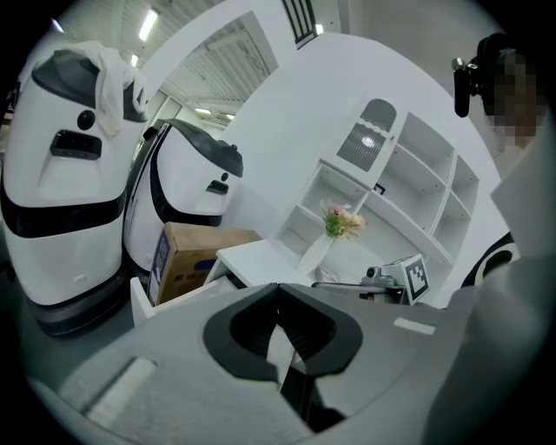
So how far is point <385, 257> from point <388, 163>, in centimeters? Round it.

63 cm

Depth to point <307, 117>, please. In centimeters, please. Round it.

92 cm

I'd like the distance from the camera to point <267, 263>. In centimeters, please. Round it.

49 cm

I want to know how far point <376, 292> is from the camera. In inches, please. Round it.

6 in

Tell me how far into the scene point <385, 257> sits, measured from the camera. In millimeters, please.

722 mm

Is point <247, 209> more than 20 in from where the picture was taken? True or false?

true

